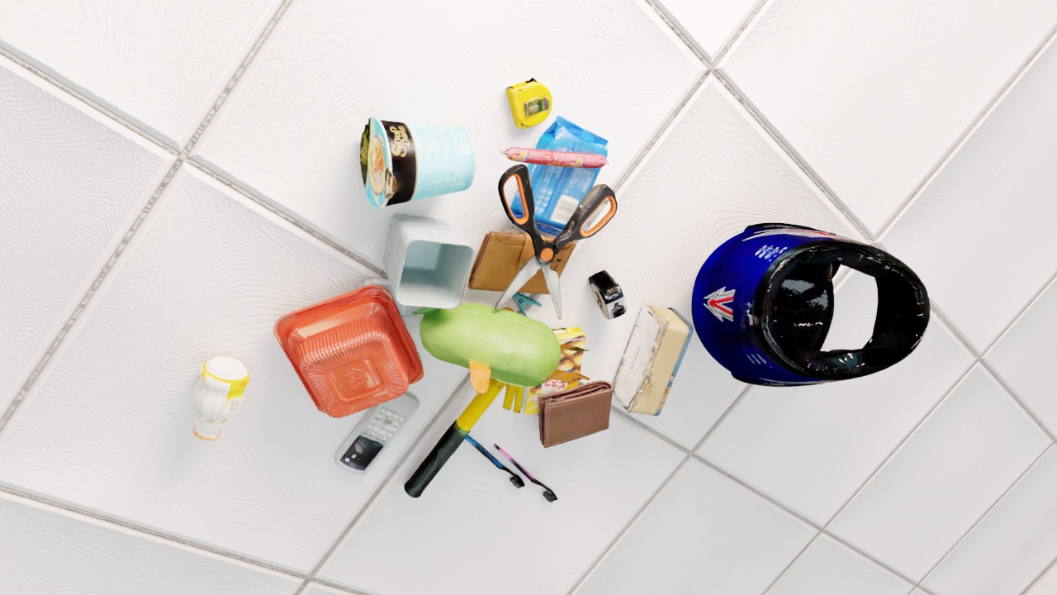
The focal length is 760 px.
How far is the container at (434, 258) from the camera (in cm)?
98.1
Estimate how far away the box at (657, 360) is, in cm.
121.6
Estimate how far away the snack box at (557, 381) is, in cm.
119.1
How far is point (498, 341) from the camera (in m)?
0.982
